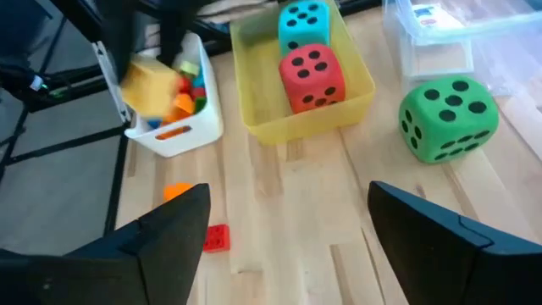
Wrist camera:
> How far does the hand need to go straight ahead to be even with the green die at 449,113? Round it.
20 centimetres
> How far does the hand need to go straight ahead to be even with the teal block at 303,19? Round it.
39 centimetres
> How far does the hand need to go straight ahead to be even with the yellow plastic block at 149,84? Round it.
8 centimetres
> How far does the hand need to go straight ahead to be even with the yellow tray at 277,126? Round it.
28 centimetres
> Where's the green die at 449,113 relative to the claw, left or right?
Right
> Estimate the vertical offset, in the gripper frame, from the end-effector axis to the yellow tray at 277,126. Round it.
5 centimetres down
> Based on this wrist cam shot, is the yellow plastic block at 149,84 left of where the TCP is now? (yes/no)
Yes
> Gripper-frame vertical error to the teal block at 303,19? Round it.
10 centimetres up
